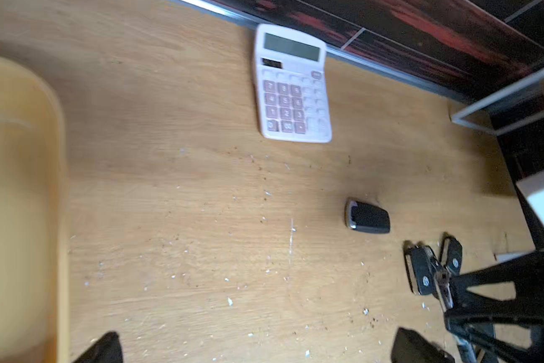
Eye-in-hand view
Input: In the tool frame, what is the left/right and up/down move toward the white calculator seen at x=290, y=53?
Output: 5.3 cm to the right, 6.2 cm up
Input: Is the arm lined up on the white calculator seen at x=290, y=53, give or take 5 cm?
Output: No
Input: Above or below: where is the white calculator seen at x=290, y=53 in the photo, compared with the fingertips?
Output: Above
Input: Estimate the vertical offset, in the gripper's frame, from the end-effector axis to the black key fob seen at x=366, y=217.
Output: 13.4 cm down
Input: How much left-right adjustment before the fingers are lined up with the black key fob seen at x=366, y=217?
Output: 16.0 cm to the right
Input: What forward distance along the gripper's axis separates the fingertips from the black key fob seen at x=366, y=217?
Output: 27.9 cm
